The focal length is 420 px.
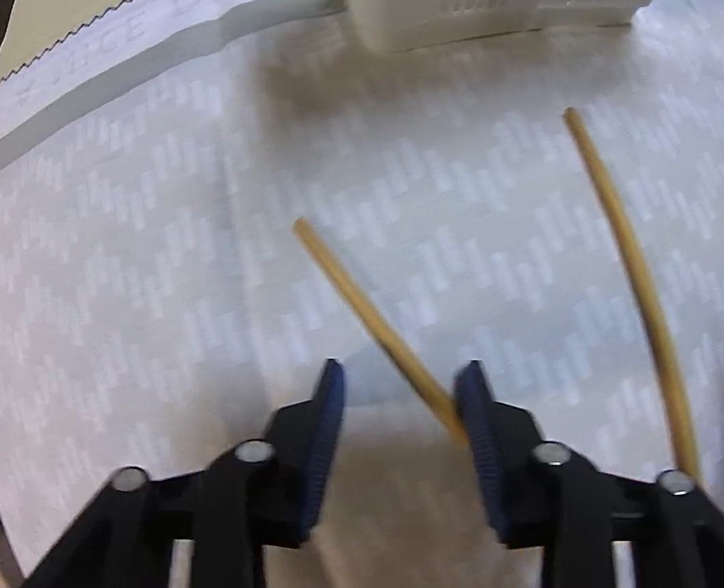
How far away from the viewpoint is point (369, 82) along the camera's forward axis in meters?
0.144

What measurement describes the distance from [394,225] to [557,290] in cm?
5.9

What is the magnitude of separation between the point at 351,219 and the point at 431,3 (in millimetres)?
80

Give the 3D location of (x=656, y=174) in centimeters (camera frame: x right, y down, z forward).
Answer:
(11.4, -4.6, 13.1)

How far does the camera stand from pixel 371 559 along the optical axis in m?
0.124

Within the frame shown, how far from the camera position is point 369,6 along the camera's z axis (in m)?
0.117

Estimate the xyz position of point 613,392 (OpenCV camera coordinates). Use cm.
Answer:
(8.5, 3.5, 12.4)

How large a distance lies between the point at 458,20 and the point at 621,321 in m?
0.124

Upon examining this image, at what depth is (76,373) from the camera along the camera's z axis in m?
0.140

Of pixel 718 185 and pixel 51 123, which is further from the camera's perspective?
pixel 51 123

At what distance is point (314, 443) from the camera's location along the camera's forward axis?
87 millimetres

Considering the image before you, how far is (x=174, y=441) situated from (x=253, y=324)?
5.3cm

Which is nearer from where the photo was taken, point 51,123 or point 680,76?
point 680,76

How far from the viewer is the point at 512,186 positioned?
135mm

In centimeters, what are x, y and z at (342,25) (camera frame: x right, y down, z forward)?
(-1.0, -11.0, 14.9)

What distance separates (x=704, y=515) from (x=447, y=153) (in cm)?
13.1

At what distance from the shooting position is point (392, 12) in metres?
0.119

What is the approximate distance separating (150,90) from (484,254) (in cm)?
15.5

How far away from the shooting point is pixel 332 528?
12.6cm

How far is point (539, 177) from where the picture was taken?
0.135 metres
